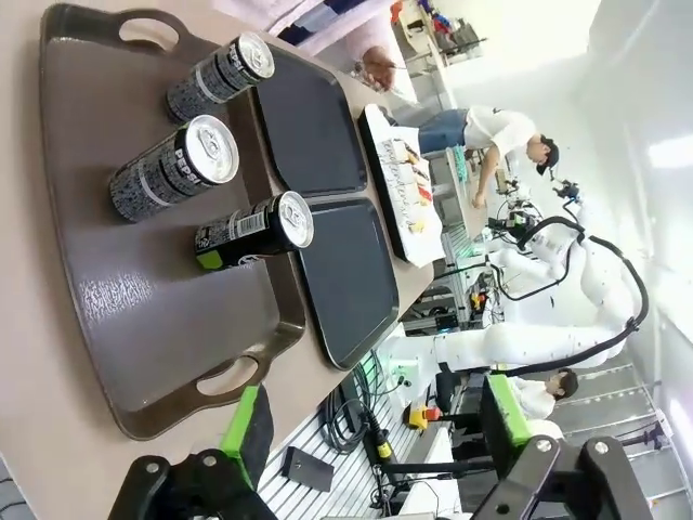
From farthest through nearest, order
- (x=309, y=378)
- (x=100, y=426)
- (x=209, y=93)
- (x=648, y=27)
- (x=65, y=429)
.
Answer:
1. (x=648, y=27)
2. (x=309, y=378)
3. (x=209, y=93)
4. (x=100, y=426)
5. (x=65, y=429)

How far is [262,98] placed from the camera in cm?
52.2

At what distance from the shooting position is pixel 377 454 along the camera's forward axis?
97.9cm

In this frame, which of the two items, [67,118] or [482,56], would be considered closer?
[67,118]

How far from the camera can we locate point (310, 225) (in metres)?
0.360

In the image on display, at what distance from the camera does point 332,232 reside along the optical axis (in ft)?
2.145

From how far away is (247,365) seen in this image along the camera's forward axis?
0.409m

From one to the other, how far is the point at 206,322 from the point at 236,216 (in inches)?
4.46

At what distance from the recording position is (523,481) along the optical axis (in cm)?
7.6

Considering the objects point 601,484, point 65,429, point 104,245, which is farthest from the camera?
point 104,245

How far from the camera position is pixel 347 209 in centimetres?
71.6

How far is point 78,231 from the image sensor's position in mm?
257

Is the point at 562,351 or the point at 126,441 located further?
the point at 562,351

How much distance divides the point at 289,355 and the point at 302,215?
21.3 cm

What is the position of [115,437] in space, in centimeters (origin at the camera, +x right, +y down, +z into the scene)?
(-19.2, 12.6, 25.6)

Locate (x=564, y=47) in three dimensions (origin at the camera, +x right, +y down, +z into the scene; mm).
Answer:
(2111, -2337, 3039)

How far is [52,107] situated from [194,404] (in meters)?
0.291

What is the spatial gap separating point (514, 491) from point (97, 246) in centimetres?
32.6

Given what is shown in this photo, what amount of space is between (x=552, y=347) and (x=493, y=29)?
3.768m

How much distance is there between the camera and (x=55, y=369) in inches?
8.79

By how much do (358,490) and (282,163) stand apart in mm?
769

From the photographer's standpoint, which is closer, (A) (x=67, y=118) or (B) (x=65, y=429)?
(B) (x=65, y=429)

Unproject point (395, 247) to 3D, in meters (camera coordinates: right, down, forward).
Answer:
(0.100, -0.079, 0.938)
